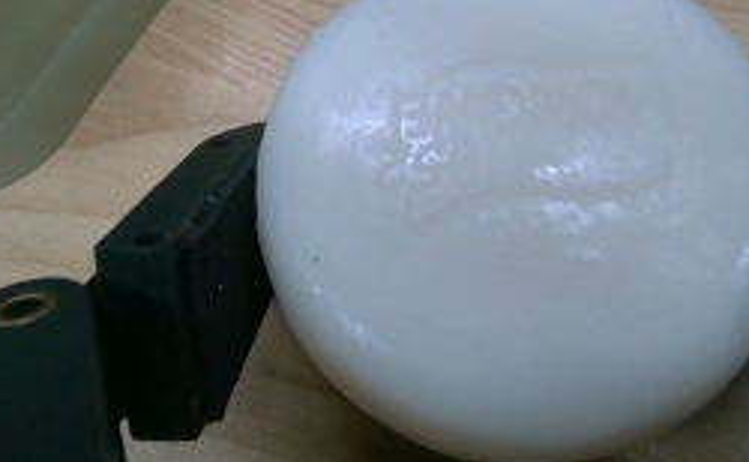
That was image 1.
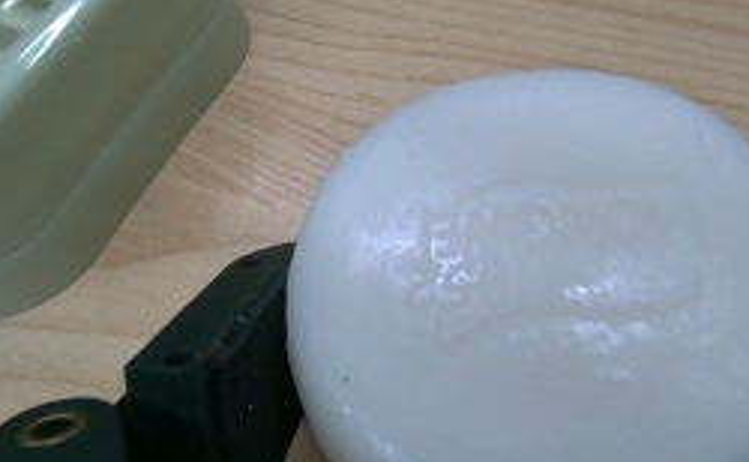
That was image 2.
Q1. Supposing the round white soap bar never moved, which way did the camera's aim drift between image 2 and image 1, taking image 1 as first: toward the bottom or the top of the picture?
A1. The top

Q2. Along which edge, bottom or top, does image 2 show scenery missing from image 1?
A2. Top

